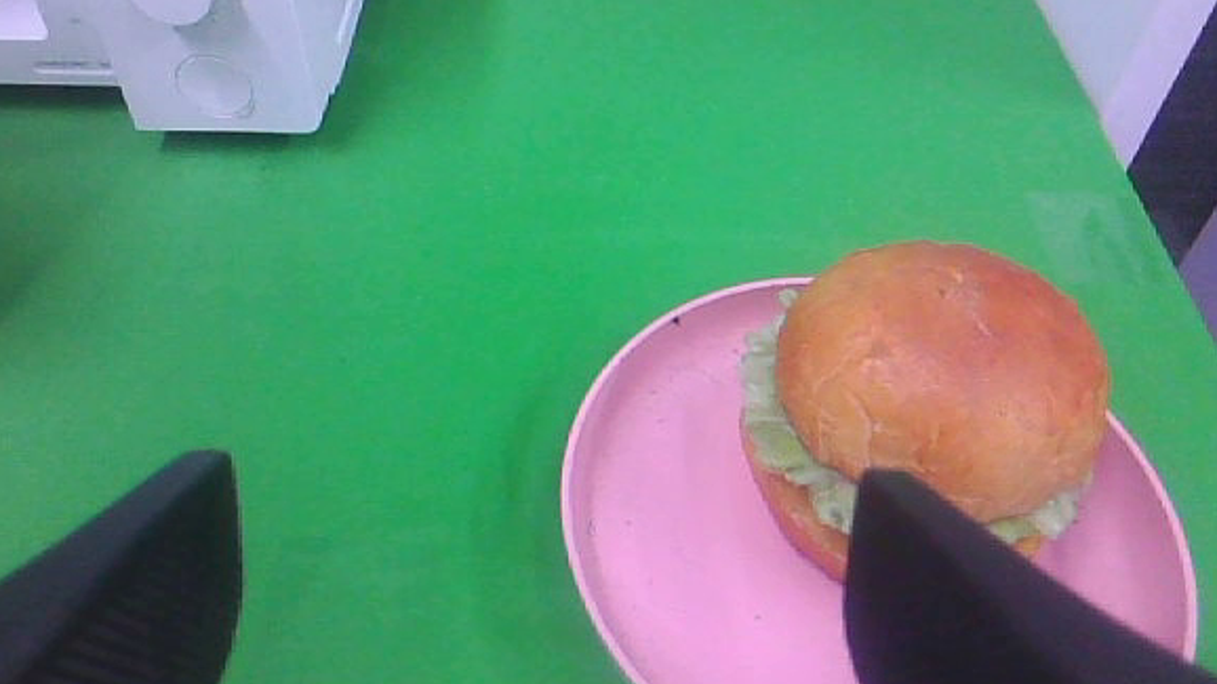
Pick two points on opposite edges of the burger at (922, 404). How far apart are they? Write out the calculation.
Actual span ≈ 11.2 cm
Opposite edges: (743, 426), (1111, 382)
Span in pixels = √((1111 - 743)² + (426 - 382)²) = 371 px
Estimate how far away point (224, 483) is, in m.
0.111
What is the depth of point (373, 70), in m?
0.573
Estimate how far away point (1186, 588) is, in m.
0.335
